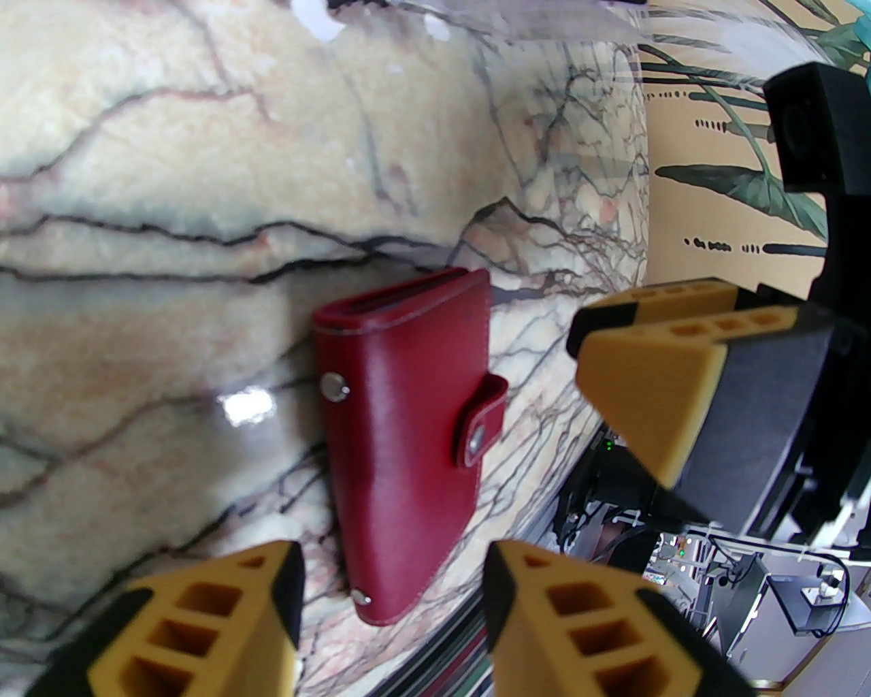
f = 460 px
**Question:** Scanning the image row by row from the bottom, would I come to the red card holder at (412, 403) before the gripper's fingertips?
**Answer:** no

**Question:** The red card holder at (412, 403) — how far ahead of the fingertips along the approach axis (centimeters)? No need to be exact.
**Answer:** 3

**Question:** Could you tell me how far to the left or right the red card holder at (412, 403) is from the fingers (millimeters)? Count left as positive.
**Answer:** -11

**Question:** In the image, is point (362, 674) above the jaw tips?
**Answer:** no

